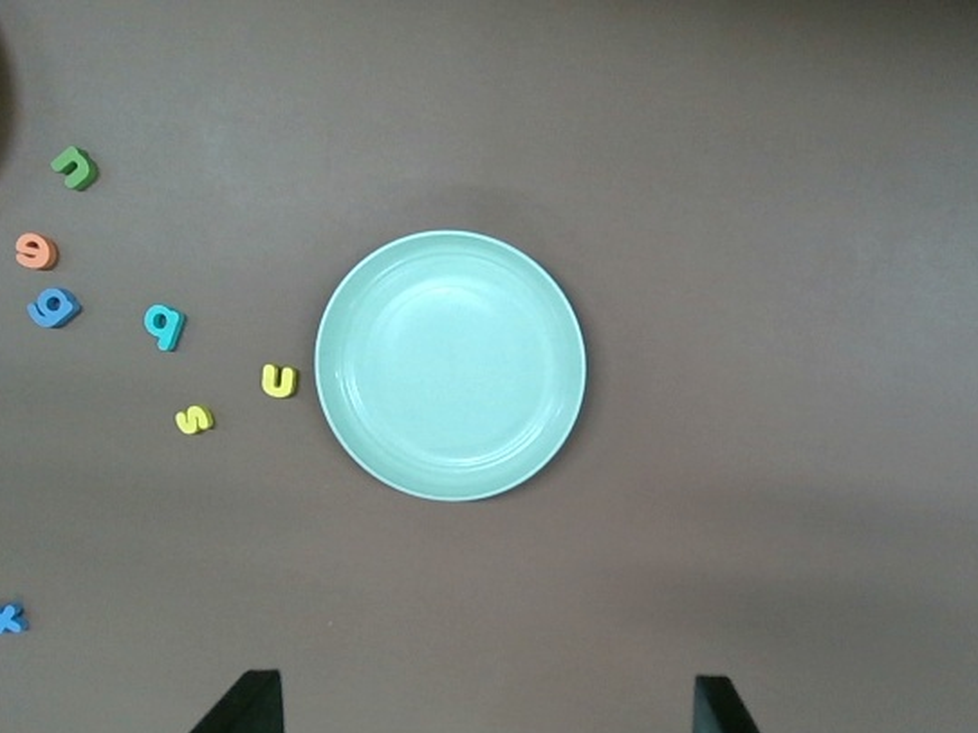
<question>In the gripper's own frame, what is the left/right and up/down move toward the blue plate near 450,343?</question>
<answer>5.4cm to the left; 8.6cm up.</answer>
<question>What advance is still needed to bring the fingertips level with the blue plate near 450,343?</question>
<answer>37.8cm.</answer>
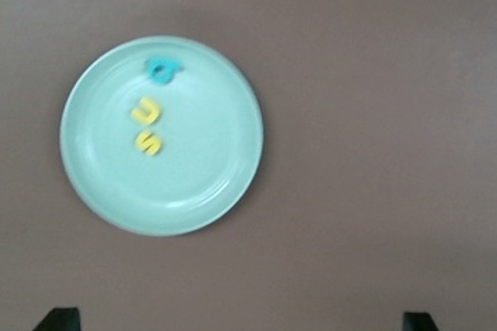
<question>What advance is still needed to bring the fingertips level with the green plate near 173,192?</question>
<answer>40.1cm.</answer>
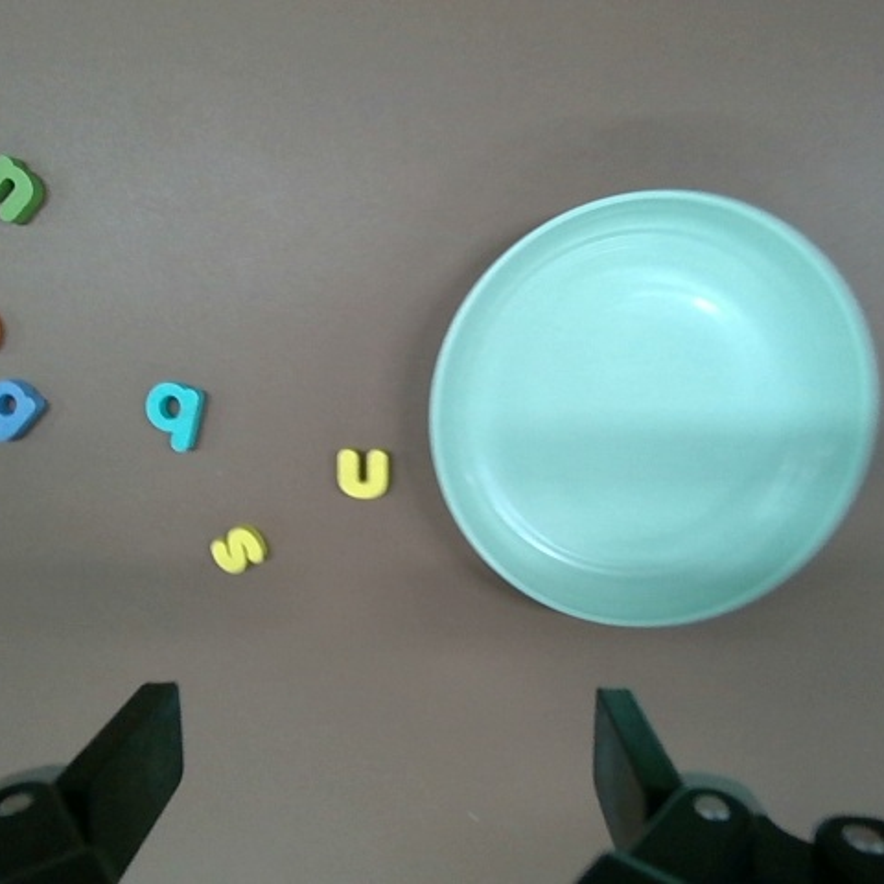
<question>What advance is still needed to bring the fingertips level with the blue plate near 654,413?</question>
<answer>18.4cm.</answer>
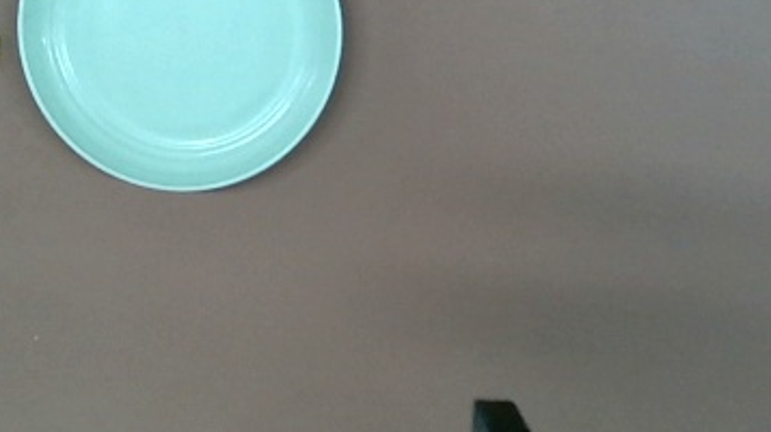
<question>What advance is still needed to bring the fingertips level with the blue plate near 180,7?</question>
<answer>37.8cm.</answer>
